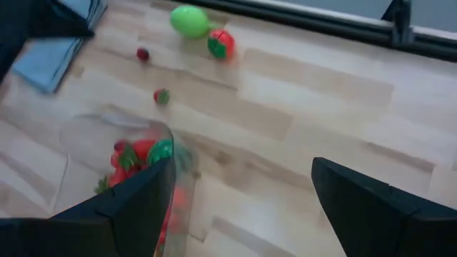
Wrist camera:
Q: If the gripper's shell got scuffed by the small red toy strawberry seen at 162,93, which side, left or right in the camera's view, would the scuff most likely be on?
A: Left.
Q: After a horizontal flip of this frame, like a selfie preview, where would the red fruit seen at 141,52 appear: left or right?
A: Right.
